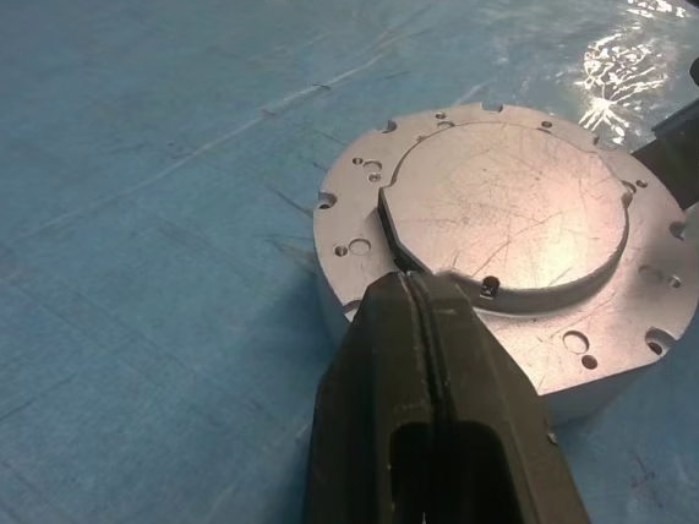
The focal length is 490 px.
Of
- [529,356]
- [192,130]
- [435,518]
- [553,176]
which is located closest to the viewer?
[435,518]

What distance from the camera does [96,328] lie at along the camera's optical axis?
13.4 centimetres

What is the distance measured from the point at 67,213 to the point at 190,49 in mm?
126

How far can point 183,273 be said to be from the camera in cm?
15.0

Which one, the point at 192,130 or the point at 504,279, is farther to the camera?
the point at 192,130

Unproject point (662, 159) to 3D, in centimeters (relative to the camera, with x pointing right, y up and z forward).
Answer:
(11.1, 3.6, 16.8)

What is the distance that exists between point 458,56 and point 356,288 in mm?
206

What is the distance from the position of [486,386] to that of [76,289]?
12.7cm

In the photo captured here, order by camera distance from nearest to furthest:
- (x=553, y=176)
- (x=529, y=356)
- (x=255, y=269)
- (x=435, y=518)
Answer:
1. (x=435, y=518)
2. (x=529, y=356)
3. (x=553, y=176)
4. (x=255, y=269)

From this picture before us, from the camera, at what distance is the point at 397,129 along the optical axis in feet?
0.486

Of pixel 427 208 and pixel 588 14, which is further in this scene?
pixel 588 14

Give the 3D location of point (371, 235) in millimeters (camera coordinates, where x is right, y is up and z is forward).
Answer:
(6, 7, 122)

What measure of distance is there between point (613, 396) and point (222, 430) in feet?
0.308

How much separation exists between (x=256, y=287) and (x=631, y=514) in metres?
0.113

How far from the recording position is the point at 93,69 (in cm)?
22.8

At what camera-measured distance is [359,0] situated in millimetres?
305

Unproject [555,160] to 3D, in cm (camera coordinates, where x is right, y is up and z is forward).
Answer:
(5.6, 2.8, 13.1)

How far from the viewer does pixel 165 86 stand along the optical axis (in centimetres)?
22.3

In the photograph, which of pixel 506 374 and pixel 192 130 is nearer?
pixel 506 374

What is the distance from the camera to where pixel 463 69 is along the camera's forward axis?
26.0cm

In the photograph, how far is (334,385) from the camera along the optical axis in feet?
0.222

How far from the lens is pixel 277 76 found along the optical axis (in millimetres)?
236
